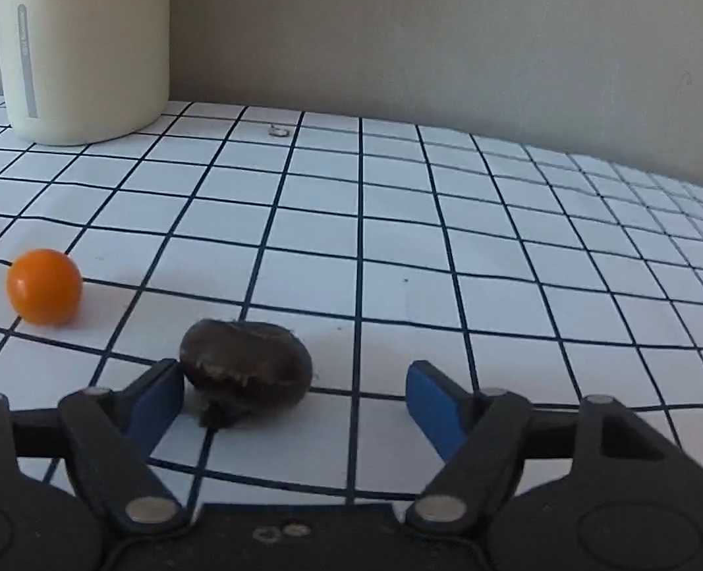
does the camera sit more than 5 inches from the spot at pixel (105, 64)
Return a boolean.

true

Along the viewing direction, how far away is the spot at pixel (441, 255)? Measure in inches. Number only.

9.9

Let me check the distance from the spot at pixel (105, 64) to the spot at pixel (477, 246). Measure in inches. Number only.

10.1

